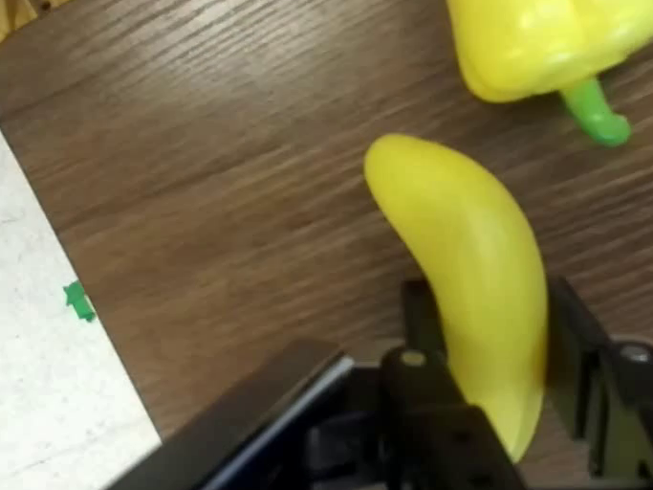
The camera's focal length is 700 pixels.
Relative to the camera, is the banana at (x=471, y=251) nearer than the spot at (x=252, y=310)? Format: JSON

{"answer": true}

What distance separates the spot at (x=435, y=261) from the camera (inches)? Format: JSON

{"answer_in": 6.4}

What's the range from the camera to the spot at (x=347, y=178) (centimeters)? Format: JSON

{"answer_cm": 19.8}

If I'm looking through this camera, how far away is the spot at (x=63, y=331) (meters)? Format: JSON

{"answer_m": 1.060}

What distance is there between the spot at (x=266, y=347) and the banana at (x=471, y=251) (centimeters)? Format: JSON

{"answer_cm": 8.2}

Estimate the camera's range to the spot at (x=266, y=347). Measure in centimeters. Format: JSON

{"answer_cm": 21.3}

